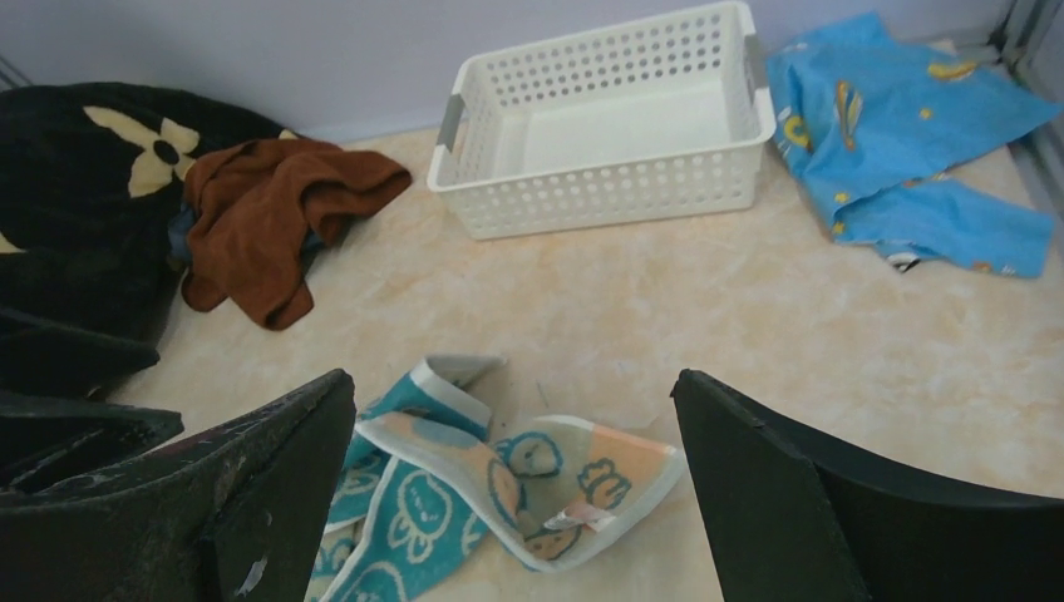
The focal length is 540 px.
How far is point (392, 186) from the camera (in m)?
0.631
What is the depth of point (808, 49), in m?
0.483
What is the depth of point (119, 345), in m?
0.324
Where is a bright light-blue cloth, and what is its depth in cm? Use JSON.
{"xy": [892, 112], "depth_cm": 46.7}
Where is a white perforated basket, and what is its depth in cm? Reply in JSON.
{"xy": [619, 113], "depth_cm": 59.4}
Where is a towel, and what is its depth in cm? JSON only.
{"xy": [271, 188], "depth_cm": 59.5}
